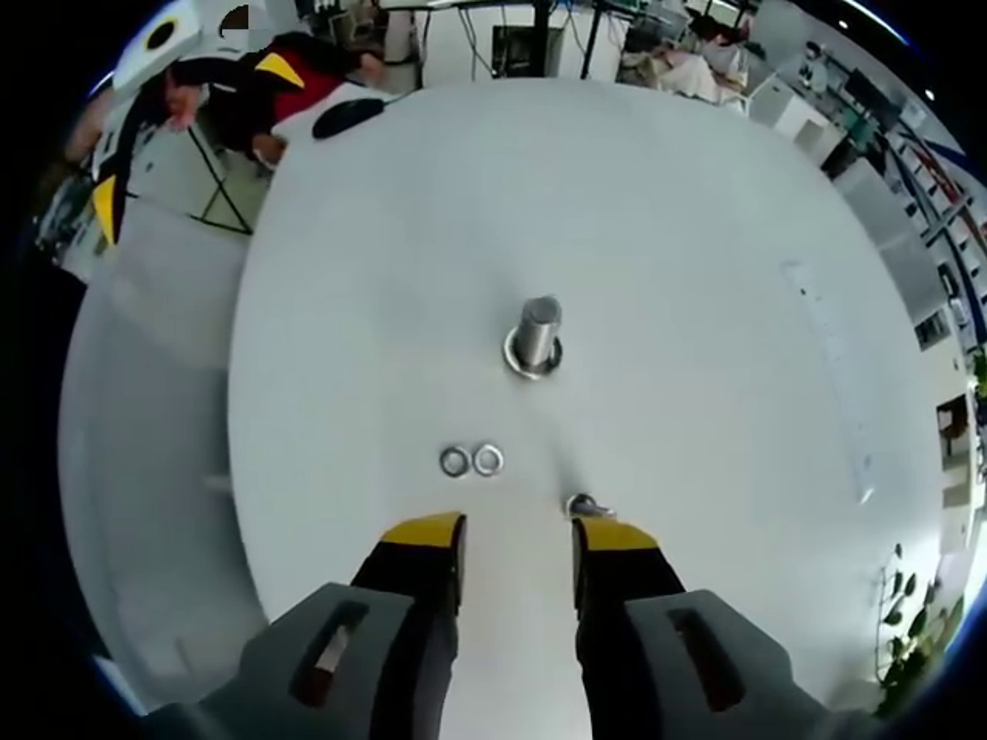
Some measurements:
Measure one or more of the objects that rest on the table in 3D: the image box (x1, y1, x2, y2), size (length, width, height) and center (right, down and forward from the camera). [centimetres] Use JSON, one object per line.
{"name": "metal bolt", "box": [504, 296, 561, 379], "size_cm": [3.4, 2.5, 6.7], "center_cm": [2.3, -1.4, 18.0]}

